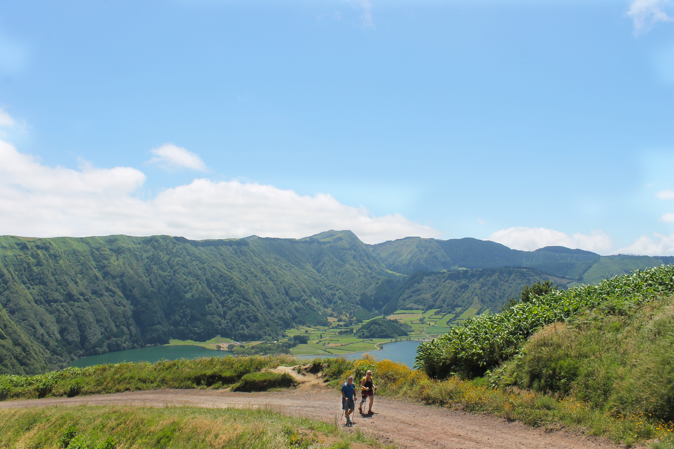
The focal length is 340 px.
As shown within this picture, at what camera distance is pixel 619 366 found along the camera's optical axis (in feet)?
33.3

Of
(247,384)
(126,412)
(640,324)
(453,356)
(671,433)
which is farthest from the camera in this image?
(247,384)

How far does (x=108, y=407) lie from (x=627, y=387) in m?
20.4

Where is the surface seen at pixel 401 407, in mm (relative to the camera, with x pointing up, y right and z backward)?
(-7429, 2639, -13750)

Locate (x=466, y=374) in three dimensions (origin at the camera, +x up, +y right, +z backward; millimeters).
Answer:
(-6814, 5895, -15383)

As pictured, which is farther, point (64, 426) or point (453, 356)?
point (453, 356)

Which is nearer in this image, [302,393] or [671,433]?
[671,433]

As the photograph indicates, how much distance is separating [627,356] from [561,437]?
3.56m

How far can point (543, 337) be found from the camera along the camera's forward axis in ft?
43.0

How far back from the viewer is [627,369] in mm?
9734

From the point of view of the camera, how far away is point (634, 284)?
52.6 feet

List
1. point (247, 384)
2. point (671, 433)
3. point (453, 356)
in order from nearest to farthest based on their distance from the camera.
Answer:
point (671, 433)
point (453, 356)
point (247, 384)

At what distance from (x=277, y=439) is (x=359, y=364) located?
10052mm

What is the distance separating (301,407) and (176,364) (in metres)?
14.1

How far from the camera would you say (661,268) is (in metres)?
17.4

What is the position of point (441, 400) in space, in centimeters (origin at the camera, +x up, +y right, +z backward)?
(-701, 417, -1348)

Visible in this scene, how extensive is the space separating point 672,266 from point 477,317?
9.93m

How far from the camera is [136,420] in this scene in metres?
12.6

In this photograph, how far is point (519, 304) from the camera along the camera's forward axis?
747 inches

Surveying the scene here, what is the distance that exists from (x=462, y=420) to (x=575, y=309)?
8317 mm

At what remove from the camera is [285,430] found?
10312 mm

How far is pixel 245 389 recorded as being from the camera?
19.6m

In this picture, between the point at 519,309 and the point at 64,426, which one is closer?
the point at 64,426
